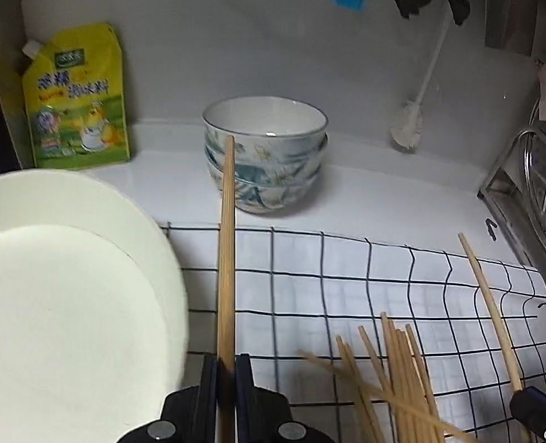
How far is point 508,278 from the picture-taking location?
1.096ft

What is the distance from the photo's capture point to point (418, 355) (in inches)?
10.85

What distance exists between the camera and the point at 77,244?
26.4 centimetres

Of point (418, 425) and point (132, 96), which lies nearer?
point (418, 425)

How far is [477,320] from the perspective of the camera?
32.2 cm

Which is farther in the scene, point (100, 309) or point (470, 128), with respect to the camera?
point (470, 128)

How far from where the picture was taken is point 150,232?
0.222 m

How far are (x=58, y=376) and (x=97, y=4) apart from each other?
0.372m

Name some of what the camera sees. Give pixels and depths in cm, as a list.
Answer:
- white counter (395, 194): 45.3 cm
- plain white wall (198, 5): 31.6 cm

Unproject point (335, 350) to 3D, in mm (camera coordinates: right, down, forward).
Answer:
(55, 105, 268)

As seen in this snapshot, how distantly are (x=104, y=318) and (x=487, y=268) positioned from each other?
39.0 cm

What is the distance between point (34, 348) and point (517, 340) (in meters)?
0.485

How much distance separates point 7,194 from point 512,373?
423 millimetres

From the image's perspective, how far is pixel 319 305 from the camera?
29.6 centimetres

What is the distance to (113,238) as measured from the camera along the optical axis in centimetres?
26.6

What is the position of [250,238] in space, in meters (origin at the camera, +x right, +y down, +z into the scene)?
(-0.021, 0.016, 0.313)

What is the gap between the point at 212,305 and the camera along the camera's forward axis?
274 millimetres

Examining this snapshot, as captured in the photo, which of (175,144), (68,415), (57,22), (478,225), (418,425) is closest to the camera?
(68,415)
